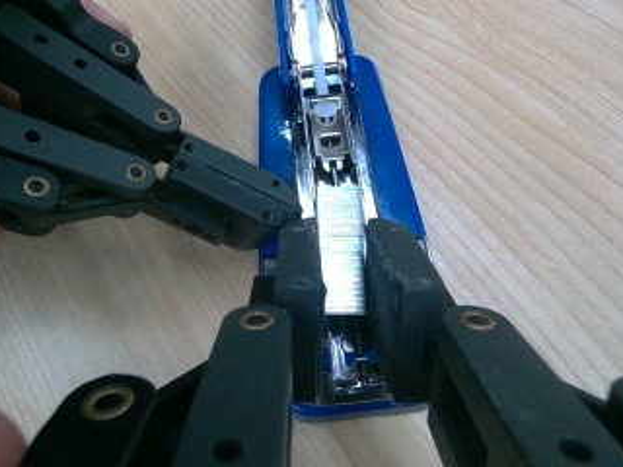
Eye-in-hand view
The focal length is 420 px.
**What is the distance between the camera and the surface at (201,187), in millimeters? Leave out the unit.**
112

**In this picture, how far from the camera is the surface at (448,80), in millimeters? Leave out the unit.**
177

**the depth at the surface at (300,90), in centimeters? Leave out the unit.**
14.2

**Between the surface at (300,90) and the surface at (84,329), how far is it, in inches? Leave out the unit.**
4.4

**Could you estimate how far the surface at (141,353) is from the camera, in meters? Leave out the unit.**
0.143

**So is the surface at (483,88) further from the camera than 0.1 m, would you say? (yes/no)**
Yes.

